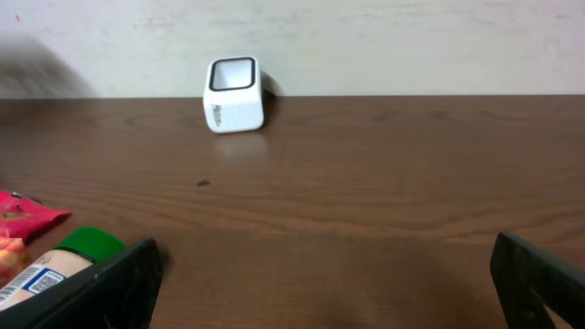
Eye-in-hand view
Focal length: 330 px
Operator: I'm aiming for the red sachet located at (27,218): left or right from here?
[A] left [B] right
Robot: A
Operator: Along the direction of approach, how far does the red sachet located at (27,218) lie ahead of the tips?
[A] 32.9 centimetres [B] 21.0 centimetres [C] 13.4 centimetres
Robot: B
